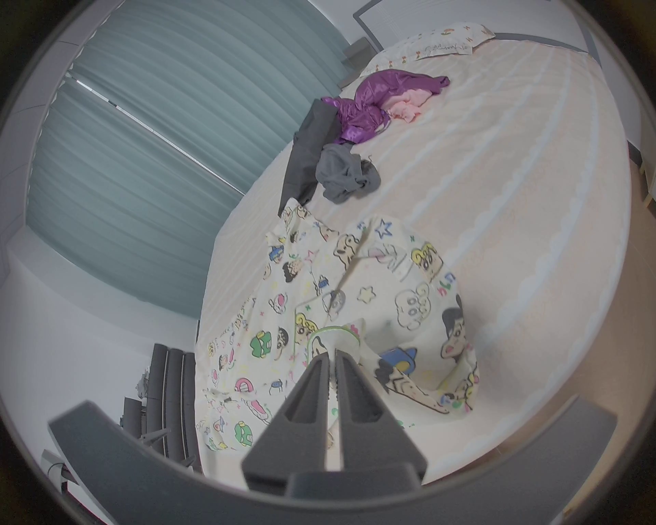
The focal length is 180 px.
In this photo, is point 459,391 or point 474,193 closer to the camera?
point 459,391

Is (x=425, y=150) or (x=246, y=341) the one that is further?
(x=246, y=341)

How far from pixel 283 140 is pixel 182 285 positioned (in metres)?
1.805

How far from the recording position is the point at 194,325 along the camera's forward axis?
6.118 feet

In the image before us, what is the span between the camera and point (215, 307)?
56.8cm

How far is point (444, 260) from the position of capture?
164 mm

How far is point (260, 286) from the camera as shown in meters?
0.340

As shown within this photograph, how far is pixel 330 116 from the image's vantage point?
0.362 meters

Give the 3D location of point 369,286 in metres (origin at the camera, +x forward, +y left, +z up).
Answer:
(0.212, -0.052, -0.028)

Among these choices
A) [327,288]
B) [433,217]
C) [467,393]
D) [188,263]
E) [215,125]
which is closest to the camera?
[467,393]

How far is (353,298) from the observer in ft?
0.712

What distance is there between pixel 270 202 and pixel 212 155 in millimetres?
1013

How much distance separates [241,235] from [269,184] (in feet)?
0.950

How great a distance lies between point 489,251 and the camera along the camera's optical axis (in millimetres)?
134

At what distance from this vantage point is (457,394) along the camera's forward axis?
99 millimetres

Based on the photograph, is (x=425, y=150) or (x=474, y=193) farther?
(x=425, y=150)

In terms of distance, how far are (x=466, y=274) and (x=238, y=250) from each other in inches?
26.98

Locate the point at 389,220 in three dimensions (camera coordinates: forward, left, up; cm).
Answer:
(19.8, -7.2, 5.0)

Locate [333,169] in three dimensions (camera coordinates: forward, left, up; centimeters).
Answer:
(32.1, -1.3, 18.2)

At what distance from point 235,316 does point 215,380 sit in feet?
0.650

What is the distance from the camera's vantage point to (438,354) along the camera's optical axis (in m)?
0.113

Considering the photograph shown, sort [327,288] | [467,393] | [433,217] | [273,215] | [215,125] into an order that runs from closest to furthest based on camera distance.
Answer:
[467,393] < [433,217] < [327,288] < [273,215] < [215,125]

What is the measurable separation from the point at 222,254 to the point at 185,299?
1.556 metres
